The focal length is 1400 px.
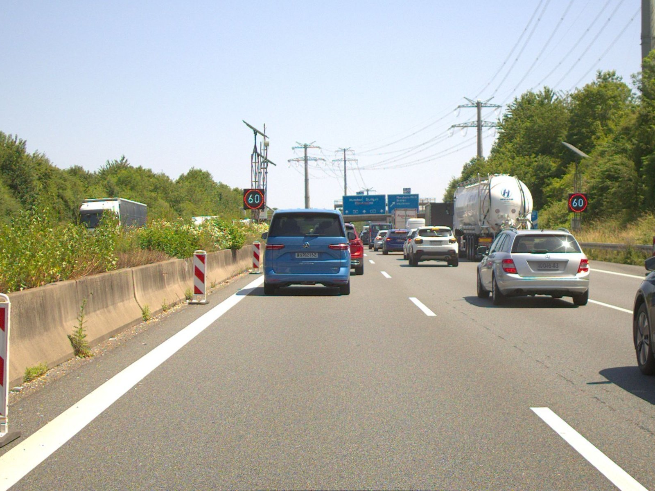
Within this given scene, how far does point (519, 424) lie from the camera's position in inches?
423

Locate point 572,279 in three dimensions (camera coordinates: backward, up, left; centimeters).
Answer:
(-2517, -61, -440)

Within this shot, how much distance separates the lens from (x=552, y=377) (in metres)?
13.9

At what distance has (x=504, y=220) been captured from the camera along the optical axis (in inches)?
2383

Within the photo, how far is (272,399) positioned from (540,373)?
3453 mm

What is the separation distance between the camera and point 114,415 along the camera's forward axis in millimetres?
11039

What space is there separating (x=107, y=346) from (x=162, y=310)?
5088mm

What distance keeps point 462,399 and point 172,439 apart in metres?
3.22

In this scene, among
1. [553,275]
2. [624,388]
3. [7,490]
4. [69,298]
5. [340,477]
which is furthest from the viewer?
[553,275]

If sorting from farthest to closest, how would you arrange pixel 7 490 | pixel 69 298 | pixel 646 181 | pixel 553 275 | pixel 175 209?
pixel 646 181 > pixel 175 209 > pixel 553 275 > pixel 69 298 > pixel 7 490

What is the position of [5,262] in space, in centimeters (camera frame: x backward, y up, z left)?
(-1329, -16, 305)

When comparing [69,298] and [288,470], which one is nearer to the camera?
[288,470]

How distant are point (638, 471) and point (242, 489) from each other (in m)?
2.49

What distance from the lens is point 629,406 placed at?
11.7 meters

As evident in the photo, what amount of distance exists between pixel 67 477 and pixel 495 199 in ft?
174

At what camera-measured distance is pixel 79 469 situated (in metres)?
8.61

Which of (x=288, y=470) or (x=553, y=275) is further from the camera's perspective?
(x=553, y=275)

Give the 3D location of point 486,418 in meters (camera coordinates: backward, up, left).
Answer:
(-10.99, -1.35, -1.25)

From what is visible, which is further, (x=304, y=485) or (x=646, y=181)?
(x=646, y=181)

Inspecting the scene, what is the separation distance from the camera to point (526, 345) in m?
17.6

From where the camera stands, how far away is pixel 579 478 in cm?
831

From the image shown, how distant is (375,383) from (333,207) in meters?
17.2

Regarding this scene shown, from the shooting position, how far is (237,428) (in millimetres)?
10369
